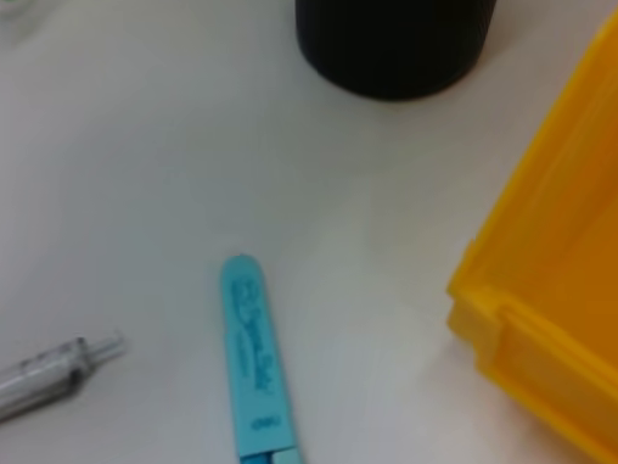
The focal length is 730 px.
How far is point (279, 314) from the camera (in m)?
0.25
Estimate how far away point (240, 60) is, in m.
0.30
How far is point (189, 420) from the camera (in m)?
0.23
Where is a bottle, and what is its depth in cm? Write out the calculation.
Position in the image: (394, 16)
Edges: (297, 21), (488, 21)
Size in the image = 488 − 297 = 191 px
Physical size ≈ 7.4 cm
Depth = focal length × physical size / size in the image = 730 × 7.4 / 191 = 28.3 cm
